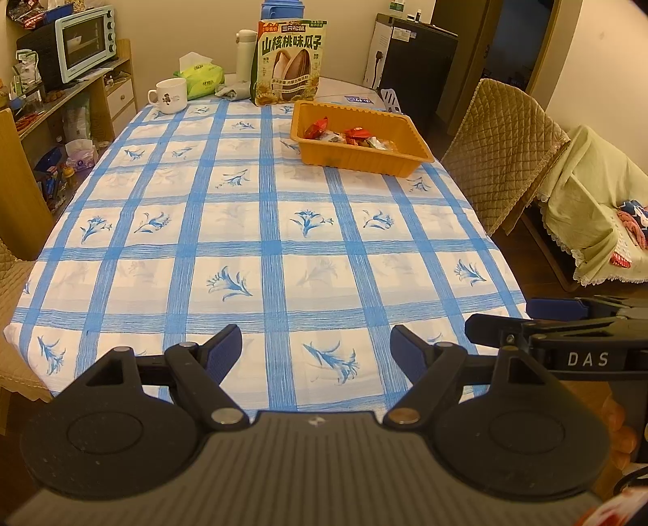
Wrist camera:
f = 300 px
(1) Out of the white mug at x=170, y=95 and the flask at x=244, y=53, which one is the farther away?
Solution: the flask
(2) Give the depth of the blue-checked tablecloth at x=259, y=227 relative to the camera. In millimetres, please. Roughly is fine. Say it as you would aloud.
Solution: four hundred thirty-five millimetres
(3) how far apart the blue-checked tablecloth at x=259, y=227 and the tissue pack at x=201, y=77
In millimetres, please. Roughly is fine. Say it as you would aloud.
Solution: six hundred ten millimetres
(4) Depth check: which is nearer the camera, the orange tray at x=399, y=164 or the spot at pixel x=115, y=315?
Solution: the spot at pixel x=115, y=315
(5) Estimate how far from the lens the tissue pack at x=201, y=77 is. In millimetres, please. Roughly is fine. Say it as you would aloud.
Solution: seven hundred twenty-one millimetres
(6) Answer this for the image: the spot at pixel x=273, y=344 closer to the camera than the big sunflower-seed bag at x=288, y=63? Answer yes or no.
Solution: yes
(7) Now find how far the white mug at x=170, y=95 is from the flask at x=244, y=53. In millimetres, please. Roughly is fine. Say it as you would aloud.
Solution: three hundred millimetres
